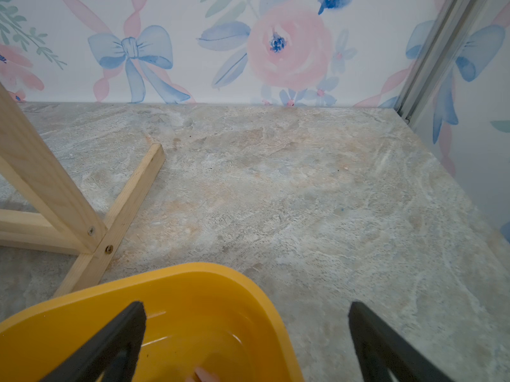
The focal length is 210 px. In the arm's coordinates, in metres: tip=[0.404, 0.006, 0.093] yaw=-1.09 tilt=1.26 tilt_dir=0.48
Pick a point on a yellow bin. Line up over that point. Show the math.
Yellow bin: at (215, 327)
Spot straight below the gripper: (250, 348)
Error right in the picture ≈ -0.026 m
Error up in the picture ≈ 0.013 m
Picture right, in the arm's axes = (cos(yaw), sin(yaw)) = (cos(-1.09), sin(-1.09)) = (0.462, -0.887)
Picture up, in the arm's axes = (-sin(yaw), cos(yaw)) = (0.887, 0.462)
Move = error right × picture right + error up × picture up = -0.026 × (0.462, -0.887) + 0.013 × (0.887, 0.462) = (0.000, 0.029) m
Goal = tip + move = (0.404, 0.006) + (0.000, 0.029) = (0.404, 0.035) m
Distance to move = √(0.000² + 0.029²) = 0.029 m
Lined up already (within 0.02 m)? 0.029 ≥ 0.02, so no
